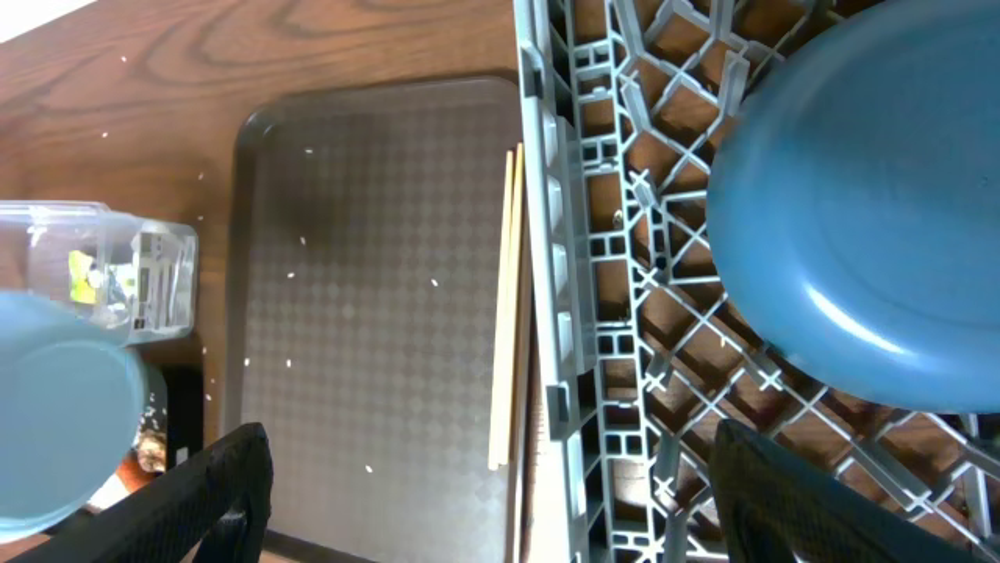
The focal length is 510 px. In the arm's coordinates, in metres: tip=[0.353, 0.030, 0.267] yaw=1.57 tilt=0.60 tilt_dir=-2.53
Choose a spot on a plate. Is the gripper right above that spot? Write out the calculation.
Plate: at (860, 205)
Spot straight below the gripper: (639, 350)
Gap right in the picture ≈ 0.100 m
Gap up in the picture ≈ 0.073 m
Picture right, in the arm's axes = (cos(yaw), sin(yaw)) = (cos(1.57), sin(1.57)) = (0.001, 1.000)
Picture up, in the arm's axes = (-sin(yaw), cos(yaw)) = (-1.000, 0.001)
Move = gap right * picture right + gap up * picture up = 0.100 * (0.001, 1.000) + 0.073 * (-1.000, 0.001) = (-0.073, 0.100) m
New position = tip + move = (0.353, 0.030) + (-0.073, 0.100) = (0.280, 0.130) m
Length of the move = sqrt((-0.073)^2 + 0.100^2) = 0.124 m
Lined up (within 0.02 m)? 0.124 >= 0.02, so no
